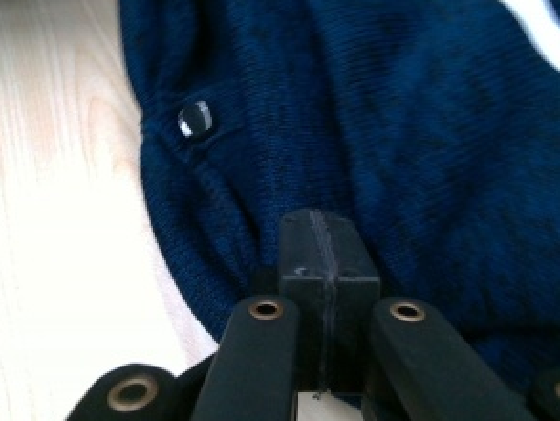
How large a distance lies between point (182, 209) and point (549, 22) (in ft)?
0.548

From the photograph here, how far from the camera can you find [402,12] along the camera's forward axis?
0.567ft

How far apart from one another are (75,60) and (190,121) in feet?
0.295

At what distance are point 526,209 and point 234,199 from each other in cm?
9.4

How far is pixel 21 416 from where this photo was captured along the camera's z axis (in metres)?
0.129

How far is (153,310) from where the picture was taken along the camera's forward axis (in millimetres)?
141

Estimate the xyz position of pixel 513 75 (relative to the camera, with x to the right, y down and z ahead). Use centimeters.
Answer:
(8.9, -5.1, 16.0)

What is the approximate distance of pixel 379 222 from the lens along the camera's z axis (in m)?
0.126

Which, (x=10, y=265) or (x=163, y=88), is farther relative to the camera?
(x=163, y=88)

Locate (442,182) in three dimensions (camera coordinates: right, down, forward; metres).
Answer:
(0.051, -0.009, 0.130)

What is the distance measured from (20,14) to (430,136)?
24.2 cm

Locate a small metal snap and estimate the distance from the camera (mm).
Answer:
(193, 119), 168 mm

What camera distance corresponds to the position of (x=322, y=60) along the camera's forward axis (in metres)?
0.166

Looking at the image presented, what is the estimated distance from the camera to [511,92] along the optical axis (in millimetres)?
156

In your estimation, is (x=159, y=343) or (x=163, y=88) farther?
(x=163, y=88)

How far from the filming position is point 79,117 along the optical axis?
0.623ft

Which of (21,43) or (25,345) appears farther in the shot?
(21,43)

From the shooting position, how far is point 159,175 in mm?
159

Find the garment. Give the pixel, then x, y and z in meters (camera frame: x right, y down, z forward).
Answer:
(457,127), at (0.060, -0.028, 0.142)
